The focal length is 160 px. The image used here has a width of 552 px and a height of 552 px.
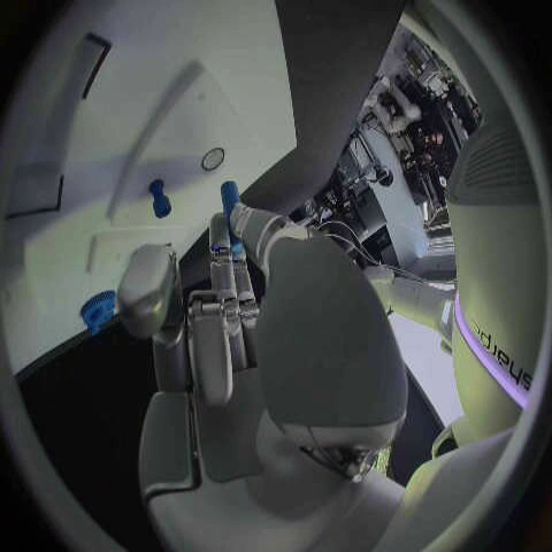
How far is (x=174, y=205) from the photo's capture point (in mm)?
129

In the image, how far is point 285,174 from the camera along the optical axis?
0.856ft

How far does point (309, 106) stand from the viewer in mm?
132

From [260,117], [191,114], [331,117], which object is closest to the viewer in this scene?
[191,114]

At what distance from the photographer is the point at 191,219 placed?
0.176 m

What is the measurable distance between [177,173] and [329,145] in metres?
0.281

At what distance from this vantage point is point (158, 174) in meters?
0.085

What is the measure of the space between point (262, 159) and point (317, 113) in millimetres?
87

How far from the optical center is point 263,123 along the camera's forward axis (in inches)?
4.73

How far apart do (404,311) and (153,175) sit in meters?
0.575

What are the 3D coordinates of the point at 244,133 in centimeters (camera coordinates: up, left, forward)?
(10.3, 2.6, 11.7)

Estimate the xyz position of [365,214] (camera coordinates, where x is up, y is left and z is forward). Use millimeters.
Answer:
(446, -843, 1232)

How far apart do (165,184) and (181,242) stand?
12.2 cm

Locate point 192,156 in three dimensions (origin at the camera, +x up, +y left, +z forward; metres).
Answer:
(0.073, 0.062, 0.097)

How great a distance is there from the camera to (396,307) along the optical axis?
39.3 centimetres

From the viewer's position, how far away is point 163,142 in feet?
0.228

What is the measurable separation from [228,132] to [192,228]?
13.0 centimetres

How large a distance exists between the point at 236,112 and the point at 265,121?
0.038 meters

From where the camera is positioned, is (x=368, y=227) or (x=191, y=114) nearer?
(x=191, y=114)

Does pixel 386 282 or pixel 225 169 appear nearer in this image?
pixel 225 169

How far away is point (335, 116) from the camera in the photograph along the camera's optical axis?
0.173 meters

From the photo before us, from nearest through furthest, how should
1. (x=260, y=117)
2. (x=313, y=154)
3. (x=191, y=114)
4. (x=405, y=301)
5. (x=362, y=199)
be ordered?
1. (x=191, y=114)
2. (x=260, y=117)
3. (x=313, y=154)
4. (x=405, y=301)
5. (x=362, y=199)

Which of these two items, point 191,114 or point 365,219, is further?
point 365,219
